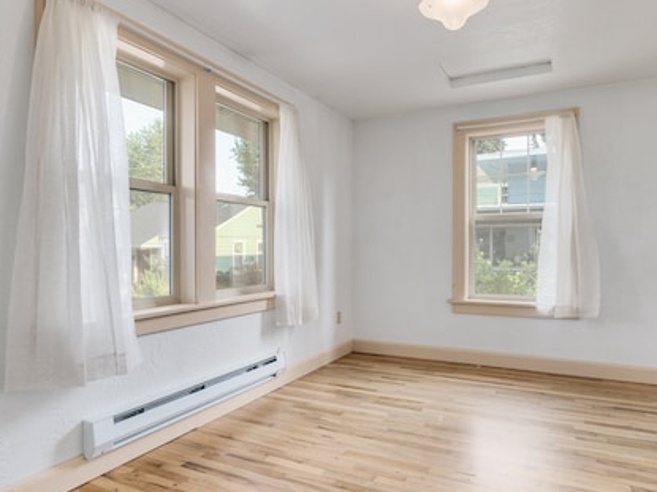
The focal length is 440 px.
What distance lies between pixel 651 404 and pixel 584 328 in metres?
0.72

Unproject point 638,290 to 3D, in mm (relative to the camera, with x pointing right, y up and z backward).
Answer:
(2411, -338, -3411)

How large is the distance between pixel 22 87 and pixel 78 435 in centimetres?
153

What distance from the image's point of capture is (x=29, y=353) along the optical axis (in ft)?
5.73

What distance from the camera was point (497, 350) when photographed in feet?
12.7

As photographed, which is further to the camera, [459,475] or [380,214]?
[380,214]

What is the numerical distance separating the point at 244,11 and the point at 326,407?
2.49m

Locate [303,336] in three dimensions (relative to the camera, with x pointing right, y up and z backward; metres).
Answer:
(-0.21, -0.75, -3.74)

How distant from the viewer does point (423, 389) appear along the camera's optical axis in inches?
129

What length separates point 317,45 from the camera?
2836 mm

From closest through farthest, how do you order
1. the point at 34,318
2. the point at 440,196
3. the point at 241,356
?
the point at 34,318
the point at 241,356
the point at 440,196

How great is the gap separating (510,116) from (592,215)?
107 centimetres

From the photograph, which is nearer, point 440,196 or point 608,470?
point 608,470

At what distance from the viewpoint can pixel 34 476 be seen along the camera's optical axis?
72.9 inches

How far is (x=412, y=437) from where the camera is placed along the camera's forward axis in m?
2.46

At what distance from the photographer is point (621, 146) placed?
11.3 feet

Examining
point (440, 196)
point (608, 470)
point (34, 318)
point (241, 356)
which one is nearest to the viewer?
point (34, 318)

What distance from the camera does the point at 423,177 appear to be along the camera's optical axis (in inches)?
164

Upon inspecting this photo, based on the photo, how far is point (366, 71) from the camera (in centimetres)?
327

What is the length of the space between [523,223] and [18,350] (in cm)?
366

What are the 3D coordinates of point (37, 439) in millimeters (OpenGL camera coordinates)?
(-1205, -796, -1862)

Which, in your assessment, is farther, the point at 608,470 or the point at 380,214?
the point at 380,214

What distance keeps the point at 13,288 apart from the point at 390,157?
3363mm
